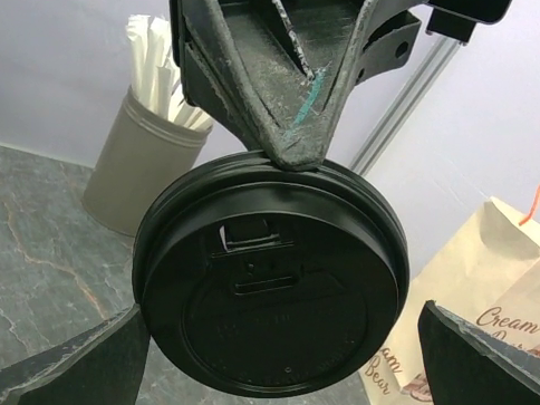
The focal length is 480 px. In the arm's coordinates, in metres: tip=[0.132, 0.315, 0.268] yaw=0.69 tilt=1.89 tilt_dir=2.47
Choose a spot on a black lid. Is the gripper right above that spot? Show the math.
Black lid: at (271, 260)
Where the gripper would land: (282, 315)
Offset right in the image ≈ -0.014 m
Offset up in the image ≈ -0.006 m, ignoring height (the point only appears above the landing spot because of the viewpoint)
Image right, in the arm's axes = (cos(yaw), sin(yaw)) = (cos(0.69), sin(0.69)) = (0.771, 0.637)
Image up, in the arm's axes = (-sin(yaw), cos(yaw)) = (-0.637, 0.771)
Move = offset right * image right + offset up * image up = -0.014 * (0.771, 0.637) + (-0.006) * (-0.637, 0.771) = (-0.007, -0.014) m
New position = tip + move = (0.132, 0.315) + (-0.007, -0.014) = (0.125, 0.301) m
Length of the move = sqrt((-0.007)^2 + (-0.014)^2) = 0.016 m
Lined up (within 0.02 m)? 0.016 < 0.02, so yes
